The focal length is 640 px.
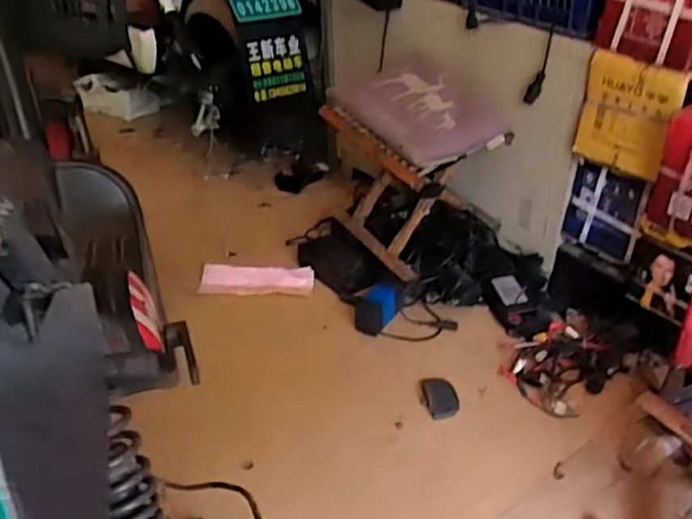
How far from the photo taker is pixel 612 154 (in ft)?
3.726

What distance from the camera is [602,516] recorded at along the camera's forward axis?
922mm

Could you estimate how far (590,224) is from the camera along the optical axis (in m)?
1.267

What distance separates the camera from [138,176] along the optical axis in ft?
6.635

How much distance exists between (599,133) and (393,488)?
743 mm

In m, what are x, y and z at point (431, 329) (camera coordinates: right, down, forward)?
(0.182, 0.148, 1.320)

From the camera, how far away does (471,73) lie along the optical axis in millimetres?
1364

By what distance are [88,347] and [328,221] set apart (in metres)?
1.275

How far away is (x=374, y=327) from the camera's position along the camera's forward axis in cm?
131.3

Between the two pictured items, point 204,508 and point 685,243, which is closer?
point 204,508

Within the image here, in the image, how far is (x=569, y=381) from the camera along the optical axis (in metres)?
1.168

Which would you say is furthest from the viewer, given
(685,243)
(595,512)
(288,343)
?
(288,343)

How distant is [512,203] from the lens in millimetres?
1410

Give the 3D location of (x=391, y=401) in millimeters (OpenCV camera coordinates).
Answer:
(85, 263, 1161)

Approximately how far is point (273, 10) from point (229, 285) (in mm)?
728

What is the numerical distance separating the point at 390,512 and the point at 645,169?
0.741 metres

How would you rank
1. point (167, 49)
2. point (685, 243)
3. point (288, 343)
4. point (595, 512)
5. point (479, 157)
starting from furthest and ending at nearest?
point (167, 49)
point (479, 157)
point (288, 343)
point (685, 243)
point (595, 512)

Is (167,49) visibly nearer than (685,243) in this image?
No

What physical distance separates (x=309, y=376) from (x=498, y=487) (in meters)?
0.408

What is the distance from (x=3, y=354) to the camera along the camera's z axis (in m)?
0.359

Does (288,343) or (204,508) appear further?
(288,343)

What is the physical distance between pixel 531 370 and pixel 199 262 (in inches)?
32.87

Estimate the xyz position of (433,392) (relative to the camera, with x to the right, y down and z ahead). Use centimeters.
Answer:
(16.1, 24.4, 114.2)
